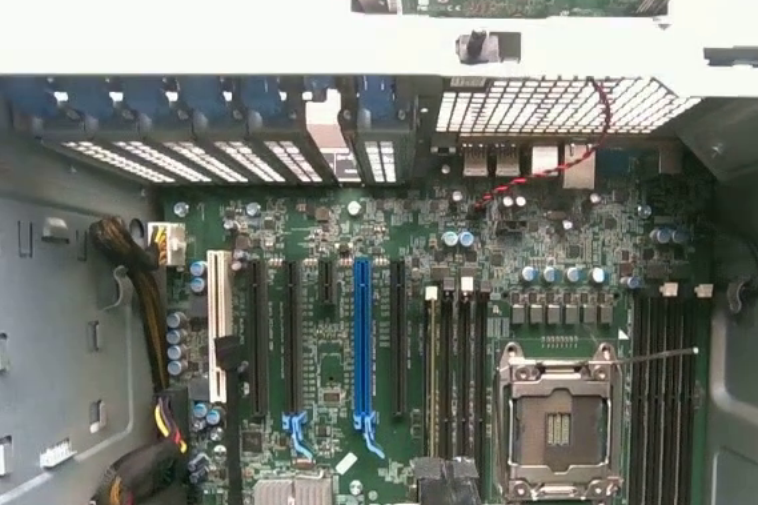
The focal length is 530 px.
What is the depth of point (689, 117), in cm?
24.1
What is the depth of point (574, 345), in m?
0.31
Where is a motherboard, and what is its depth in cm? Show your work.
Pixel: (517, 335)
Endpoints: (172, 374), (705, 333)
Size in the image = √((705 − 172)² + (374 − 333)²) = 535 px
Actual size ≈ 31.7 cm
Distance from the camera = focal length × actual size ÷ size in the image = 530 × 31.7 ÷ 535 = 31.4 cm
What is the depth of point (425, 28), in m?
0.15
